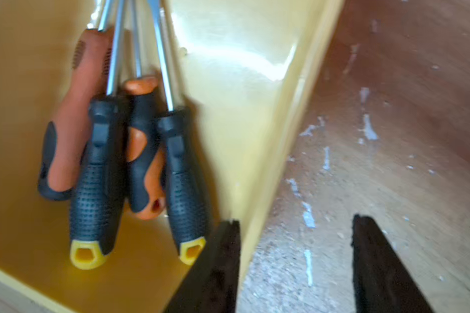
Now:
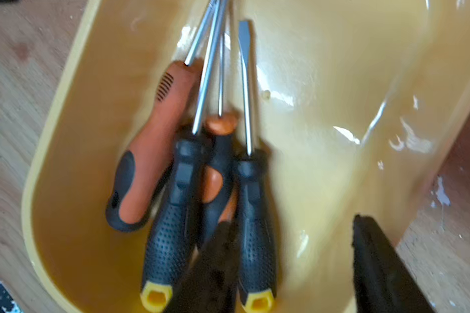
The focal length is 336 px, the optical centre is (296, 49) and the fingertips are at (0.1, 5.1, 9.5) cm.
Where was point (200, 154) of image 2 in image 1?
[114, 113]
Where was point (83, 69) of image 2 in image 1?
out of view
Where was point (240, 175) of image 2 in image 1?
[161, 131]
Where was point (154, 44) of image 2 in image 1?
[67, 15]
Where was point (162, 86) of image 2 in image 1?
[76, 54]
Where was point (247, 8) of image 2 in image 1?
out of view
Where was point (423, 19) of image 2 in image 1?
out of view
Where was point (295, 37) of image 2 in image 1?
out of view
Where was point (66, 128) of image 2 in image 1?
out of view
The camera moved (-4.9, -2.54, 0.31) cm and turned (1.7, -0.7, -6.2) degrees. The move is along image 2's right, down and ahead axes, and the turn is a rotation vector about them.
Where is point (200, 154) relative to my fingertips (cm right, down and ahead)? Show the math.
Same point in image 1: (114, 113)
Lens distortion: small
Without the rotation = (114, 113) rotated by (-1.7, 0.7, 6.2) degrees = (112, 103)
Parallax in x = 112 − 200 = -88 px
Pixels from centre = 112 − 296 = -184 px
Depth = (focal length × move right − pixels from centre × move ahead) / parallax = (336 × (-4.9) − (-184) × 0.31) / (-88) = (-1646.4 − (-57.04)) / (-88) = -1589.36 / (-88) = 18.1 cm
Right of the camera ≈ -5.2 cm
Down from the camera ≈ 5.3 cm
Offset = (right, down, depth) − fingertips = (-5.2, 5.3, 18.1) − (0.1, 5.1, 9.5) = (-5.3, 0.2, 8.6) cm
If I closed now, would that point be between the fingertips? no
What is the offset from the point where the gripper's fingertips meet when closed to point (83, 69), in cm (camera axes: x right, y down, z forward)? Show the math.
Same point in image 1: out of view, so can't triangulate
Depth ≈ 16.0 cm
Right of the camera = (x − centre x) × depth / focal length = (83 − 296) × 16.0 / 336 = -10.1 cm
Down from the camera = (y − centre y) × depth / focal length = (69 − 49) × 16.0 / 336 = 1.0 cm
Offset = (right, down, depth) − fingertips = (-10.1, 1.0, 16.0) − (0.1, 5.1, 9.5) = (-10.2, -4.1, 6.5) cm
If I closed now, would that point be between the fingertips? no
